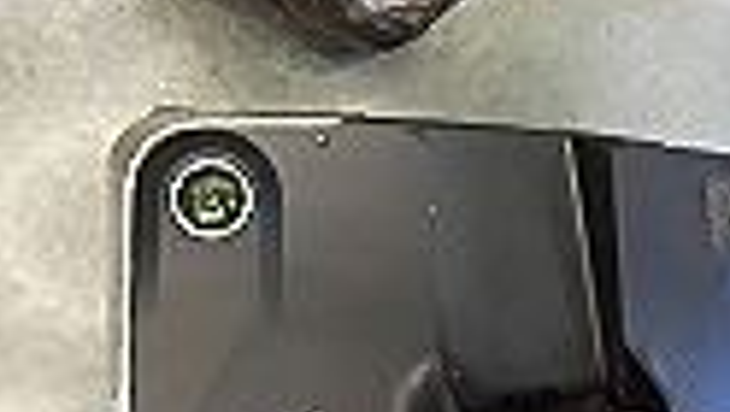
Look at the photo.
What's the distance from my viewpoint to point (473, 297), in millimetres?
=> 485 mm
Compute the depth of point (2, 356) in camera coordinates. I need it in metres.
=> 0.614 m
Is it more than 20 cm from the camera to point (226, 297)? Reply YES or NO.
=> YES
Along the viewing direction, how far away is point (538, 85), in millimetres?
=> 806 mm
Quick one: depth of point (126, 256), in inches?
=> 14.6 in
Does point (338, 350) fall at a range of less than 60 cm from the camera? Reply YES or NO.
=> YES
